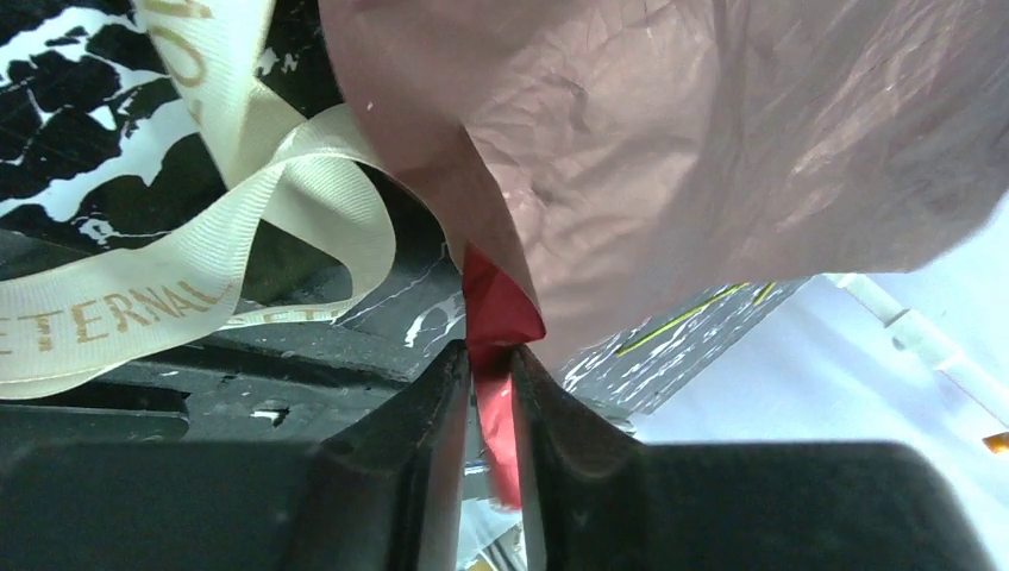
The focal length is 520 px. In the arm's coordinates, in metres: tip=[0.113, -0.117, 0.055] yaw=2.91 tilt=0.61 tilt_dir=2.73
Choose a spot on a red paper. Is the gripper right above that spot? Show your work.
Red paper: pixel (502, 314)
Where the gripper would land: (412, 252)
Gap right in the image ≈ 0.006 m
Gap up in the image ≈ 0.014 m (as if seen from straight overhead; perspective puts the point's pixel below the landing spot)
Image right, in the arm's axes = (cos(yaw), sin(yaw)) = (cos(2.91), sin(2.91)) = (-0.973, 0.230)
Image up, in the arm's axes = (-sin(yaw), cos(yaw)) = (-0.230, -0.973)
Move = gap right × image right + gap up × image up = 0.006 × (-0.973, 0.230) + 0.014 × (-0.230, -0.973) = (-0.009, -0.012) m
New position = tip + move = (0.113, -0.117) + (-0.009, -0.012) = (0.104, -0.129) m
Distance to move = √((-0.009)² + (-0.012)²) = 0.015 m
Lined up (within 0.02 m)? 0.015 < 0.02, so yes
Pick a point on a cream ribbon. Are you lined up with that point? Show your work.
Cream ribbon: pixel (120, 306)
Where the gripper would land: (412, 252)
Gap right in the image ≈ -0.072 m
Gap up in the image ≈ 0.038 m (as if seen from straight overhead; perspective puts the point's pixel below the landing spot)
Image right, in the arm's axes = (cos(yaw), sin(yaw)) = (cos(2.91), sin(2.91)) = (-0.973, 0.230)
Image up, in the arm's axes = (-sin(yaw), cos(yaw)) = (-0.230, -0.973)
Move = gap right × image right + gap up × image up = -0.072 × (-0.973, 0.230) + 0.038 × (-0.230, -0.973) = (0.061, -0.054) m
New position = tip + move = (0.113, -0.117) + (0.061, -0.054) = (0.174, -0.171) m
Distance to move = √(0.061² + (-0.054)²) = 0.081 m
Lined up (within 0.02 m)? 0.081 ≥ 0.02, so no
